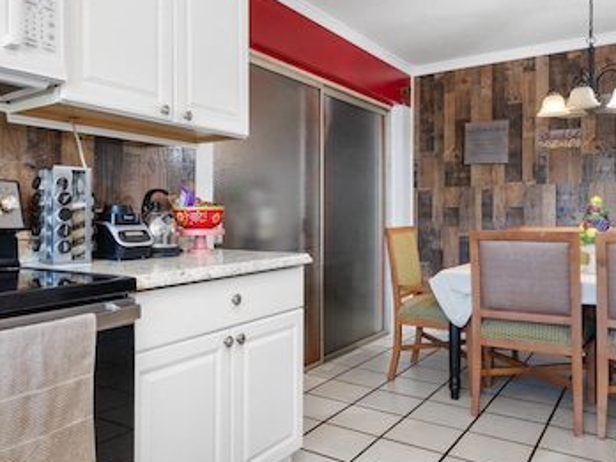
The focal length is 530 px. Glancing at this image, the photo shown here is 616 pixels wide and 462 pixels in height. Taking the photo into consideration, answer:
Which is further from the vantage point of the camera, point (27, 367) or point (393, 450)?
point (393, 450)

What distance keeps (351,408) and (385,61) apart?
2927 millimetres

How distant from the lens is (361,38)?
4.13 meters

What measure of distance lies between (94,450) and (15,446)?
0.73 ft

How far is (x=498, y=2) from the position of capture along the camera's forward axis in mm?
3531

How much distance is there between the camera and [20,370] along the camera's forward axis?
106cm

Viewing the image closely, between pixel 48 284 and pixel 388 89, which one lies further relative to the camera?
pixel 388 89

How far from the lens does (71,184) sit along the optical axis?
5.65ft

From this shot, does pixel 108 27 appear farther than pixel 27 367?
Yes

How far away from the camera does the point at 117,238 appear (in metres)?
1.85

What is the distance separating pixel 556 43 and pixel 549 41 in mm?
56

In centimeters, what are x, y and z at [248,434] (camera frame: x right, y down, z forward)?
(-21, 71, 187)

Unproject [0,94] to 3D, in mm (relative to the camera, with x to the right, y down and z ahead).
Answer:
(-962, -427, 1597)

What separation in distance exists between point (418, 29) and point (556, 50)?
1229 mm

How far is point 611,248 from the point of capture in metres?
2.47

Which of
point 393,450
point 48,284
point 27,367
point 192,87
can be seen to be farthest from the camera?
point 393,450

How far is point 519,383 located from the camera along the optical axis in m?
3.36

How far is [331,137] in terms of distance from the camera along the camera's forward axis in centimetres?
385

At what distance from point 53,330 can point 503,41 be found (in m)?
4.21

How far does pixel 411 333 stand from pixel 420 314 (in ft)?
5.14

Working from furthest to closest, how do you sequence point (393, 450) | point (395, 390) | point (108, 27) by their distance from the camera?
point (395, 390), point (393, 450), point (108, 27)

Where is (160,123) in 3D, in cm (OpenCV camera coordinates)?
(-55, -40, 192)

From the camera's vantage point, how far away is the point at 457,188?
4751 millimetres
